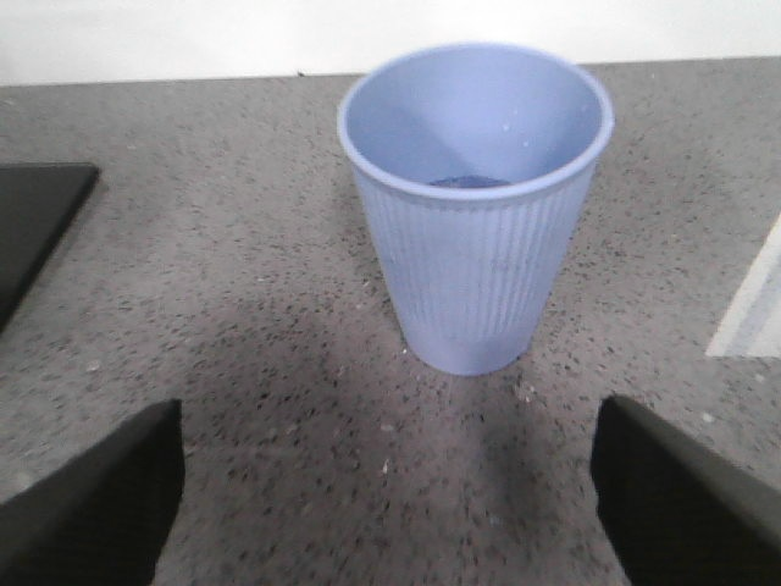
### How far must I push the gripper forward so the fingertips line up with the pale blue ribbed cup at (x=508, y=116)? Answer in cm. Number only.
10.9

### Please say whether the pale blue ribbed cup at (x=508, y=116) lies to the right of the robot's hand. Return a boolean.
True

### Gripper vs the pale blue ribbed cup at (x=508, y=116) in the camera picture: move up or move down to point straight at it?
up

